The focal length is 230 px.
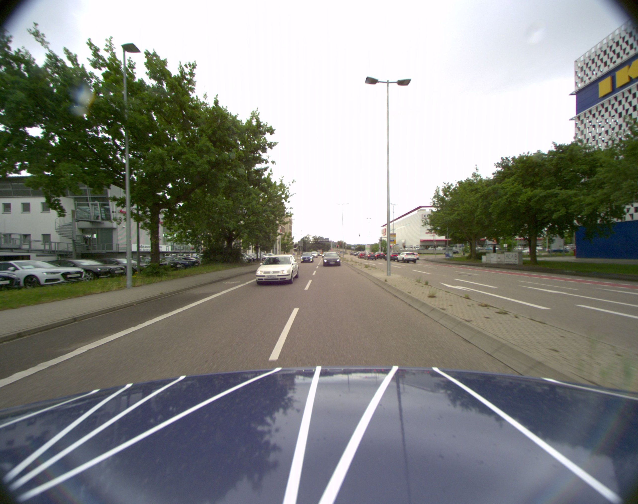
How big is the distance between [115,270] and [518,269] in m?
33.5

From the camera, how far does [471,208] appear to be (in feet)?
100

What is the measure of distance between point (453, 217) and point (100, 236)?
51.6 metres

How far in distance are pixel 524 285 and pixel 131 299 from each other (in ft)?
57.1

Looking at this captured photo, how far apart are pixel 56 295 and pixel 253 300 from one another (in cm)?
681

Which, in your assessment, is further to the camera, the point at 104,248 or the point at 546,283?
the point at 104,248

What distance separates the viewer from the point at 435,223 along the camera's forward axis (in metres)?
38.6

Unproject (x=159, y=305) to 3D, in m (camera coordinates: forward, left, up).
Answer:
(7.69, 5.39, -1.81)

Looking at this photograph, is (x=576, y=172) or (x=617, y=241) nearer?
(x=576, y=172)

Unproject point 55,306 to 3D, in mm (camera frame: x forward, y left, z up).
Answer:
(7012, 8135, -1701)

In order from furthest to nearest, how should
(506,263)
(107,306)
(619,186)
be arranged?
(506,263) → (619,186) → (107,306)

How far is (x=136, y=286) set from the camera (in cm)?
1017

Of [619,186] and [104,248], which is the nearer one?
[619,186]

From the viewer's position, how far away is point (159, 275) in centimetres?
1283

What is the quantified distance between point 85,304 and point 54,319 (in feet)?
5.59

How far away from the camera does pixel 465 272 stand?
62.3ft

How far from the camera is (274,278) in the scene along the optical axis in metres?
10.3

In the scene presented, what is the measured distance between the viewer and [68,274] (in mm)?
10695

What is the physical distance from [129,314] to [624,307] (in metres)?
15.0

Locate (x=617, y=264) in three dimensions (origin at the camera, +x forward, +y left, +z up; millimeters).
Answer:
(22053, -29134, -1259)

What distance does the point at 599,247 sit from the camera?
30779 mm

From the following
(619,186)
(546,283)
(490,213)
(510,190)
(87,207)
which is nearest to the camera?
(546,283)

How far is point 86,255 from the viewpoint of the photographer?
30783mm
